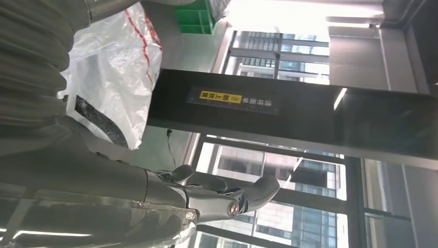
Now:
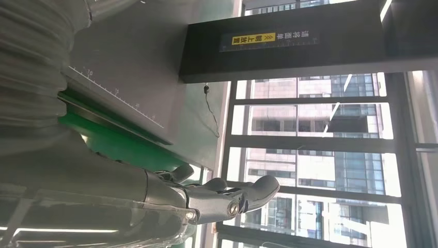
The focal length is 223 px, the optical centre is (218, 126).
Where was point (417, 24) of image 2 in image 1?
[361, 117]
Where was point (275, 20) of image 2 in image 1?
[243, 84]
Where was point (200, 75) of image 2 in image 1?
[164, 120]
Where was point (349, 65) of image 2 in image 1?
[303, 141]
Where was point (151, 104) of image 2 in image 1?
[101, 145]
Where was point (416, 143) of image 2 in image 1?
[365, 208]
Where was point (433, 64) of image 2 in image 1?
[369, 154]
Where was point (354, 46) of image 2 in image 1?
[308, 125]
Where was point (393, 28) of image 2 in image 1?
[341, 118]
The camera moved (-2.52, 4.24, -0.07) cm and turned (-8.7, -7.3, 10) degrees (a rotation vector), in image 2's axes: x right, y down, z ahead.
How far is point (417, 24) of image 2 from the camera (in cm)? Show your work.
Same point in image 1: (361, 117)
Lens distortion: small
Without the rotation = (361, 117) rotated by (8.7, 7.3, -10) degrees = (402, 49)
Parallax in y = 49 − 24 = 25 px
Pixels from centre = 49 − 126 = -77 px
Depth = (focal length × move down − pixels from centre × move ahead) ÷ parallax = (223 × 4.24 − (-77) × (-0.07)) ÷ 25 = (945.52 − 5.39) ÷ 25 = 940.13 ÷ 25 = 37.6 cm
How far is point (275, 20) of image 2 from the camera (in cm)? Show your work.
Same point in image 1: (243, 84)
Lens distortion: small
Without the rotation = (243, 84) rotated by (8.7, 7.3, -10) degrees = (263, 40)
Parallax in y = 40 − 20 = 20 px
Pixels from centre = 40 − 126 = -86 px
Depth = (focal length × move down − pixels from centre × move ahead) ÷ parallax = (223 × 4.24 − (-86) × (-0.07)) ÷ 20 = (945.52 − 6.02) ÷ 20 = 939.5 ÷ 20 = 47.0 cm
